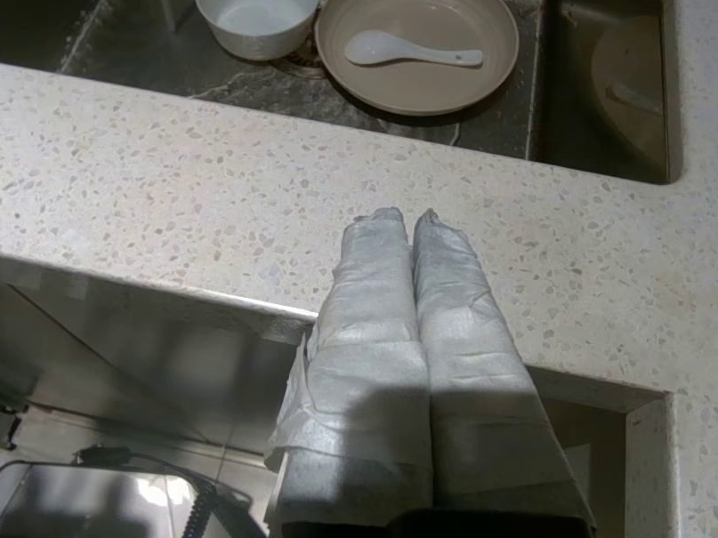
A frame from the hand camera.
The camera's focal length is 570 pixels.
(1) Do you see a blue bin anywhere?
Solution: No.
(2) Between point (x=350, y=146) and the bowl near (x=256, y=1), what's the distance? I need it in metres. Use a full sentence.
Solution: The distance from point (x=350, y=146) to the bowl near (x=256, y=1) is 0.392 metres.
